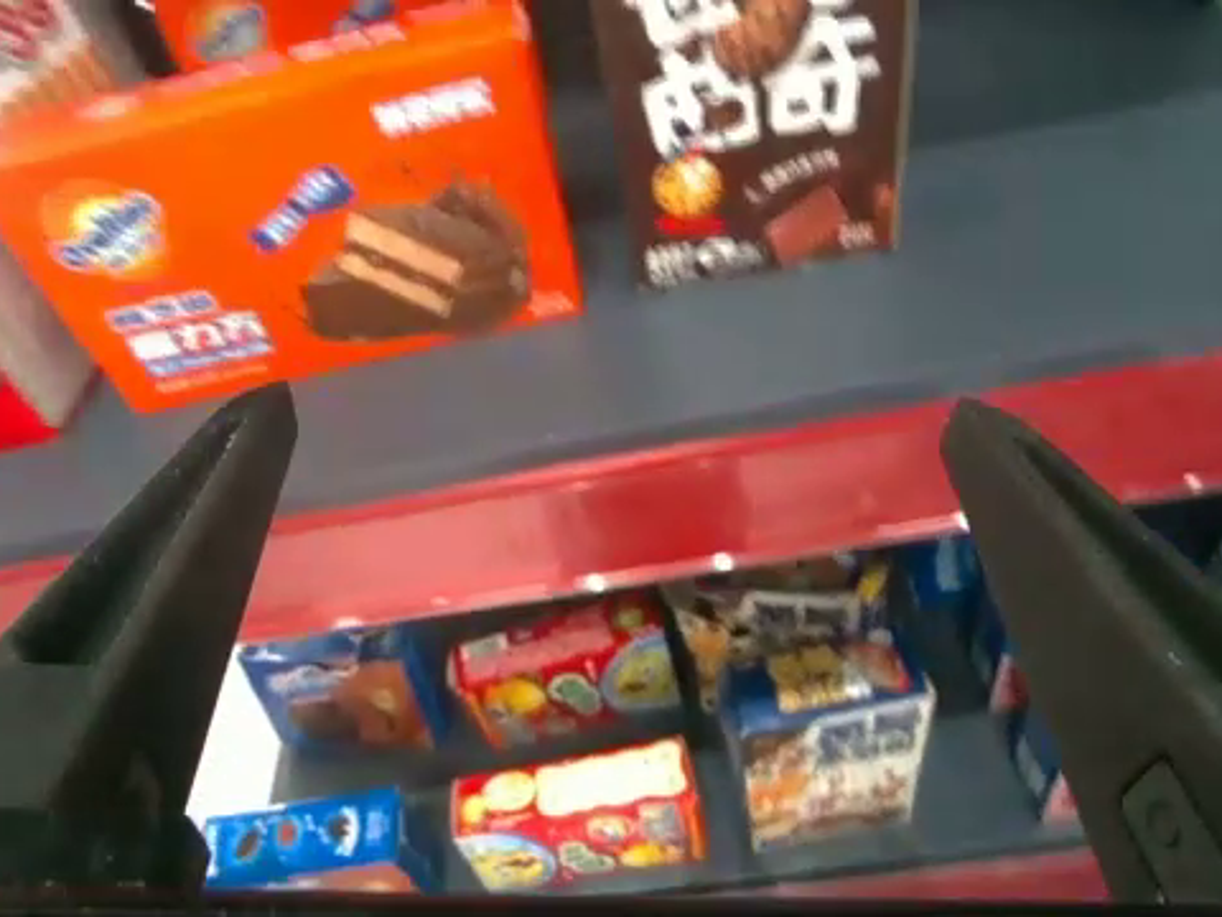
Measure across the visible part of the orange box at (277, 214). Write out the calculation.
Actual span ~ 16.7 cm
Endpoints: (31, 272), (549, 152)
Span in the image = sqrt((549 - 31)**2 + (272 - 152)**2) = 532 px
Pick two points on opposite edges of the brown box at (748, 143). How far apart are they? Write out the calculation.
Actual span ~ 8.5 cm
Endpoints: (619, 143), (902, 143)
Span in the image = 902 - 619 = 283 px
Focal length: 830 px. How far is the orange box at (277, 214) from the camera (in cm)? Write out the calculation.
Distance from the camera = focal length * actual span / span in the image = 830 * 16.7 / 532 = 26.1 cm
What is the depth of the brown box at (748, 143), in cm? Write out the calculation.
Distance from the camera = focal length * actual span / span in the image = 830 * 8.5 / 283 = 24.9 cm
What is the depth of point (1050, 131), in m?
0.303
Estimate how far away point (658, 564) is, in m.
0.251
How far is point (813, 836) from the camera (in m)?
0.511
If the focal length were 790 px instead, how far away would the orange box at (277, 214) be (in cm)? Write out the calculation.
Distance from the camera = focal length * actual span / span in the image = 790 * 16.7 / 532 = 24.8 cm
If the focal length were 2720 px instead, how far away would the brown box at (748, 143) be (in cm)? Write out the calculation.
Distance from the camera = focal length * actual span / span in the image = 2720 * 8.5 / 283 = 81.7 cm
